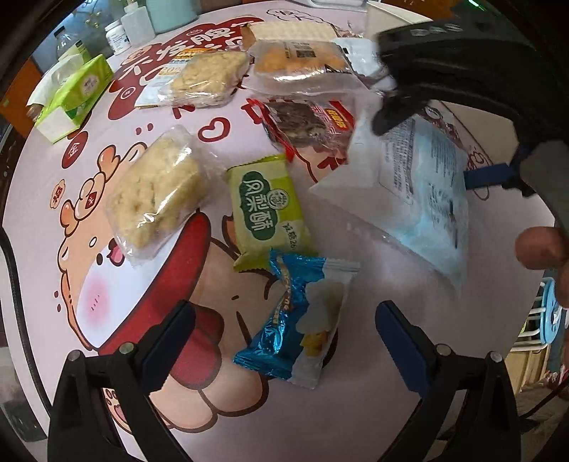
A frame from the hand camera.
### please estimate depth for the surface at <285, 302>
(Unit: inches) Digits only.
4.1

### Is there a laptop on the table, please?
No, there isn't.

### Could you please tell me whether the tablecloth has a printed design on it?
Yes, it does.

### Camera distance of the surface at <176, 224>? (Unit: inches) Digits only.
5.2

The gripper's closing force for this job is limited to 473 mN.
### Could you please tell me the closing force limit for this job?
The closing force limit is 473 mN.

### Tell me the distance between the camera and the blue snack packet at <298, 320>. (Unit: inches) Digits only.
4.0

### What distance separates the surface at <305, 61> from the camera? (Unit: inches) Digits only.
5.5

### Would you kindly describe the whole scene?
A table covered with a pale cloth printed with brown and red cartoon-like designs holds several wrapped packets, some in clear plastic and others in coloured wrappers. Dark gripper parts reach in from the bottom and the upper right of the view. A green and white packet and some small containers can be seen toward the upper left.

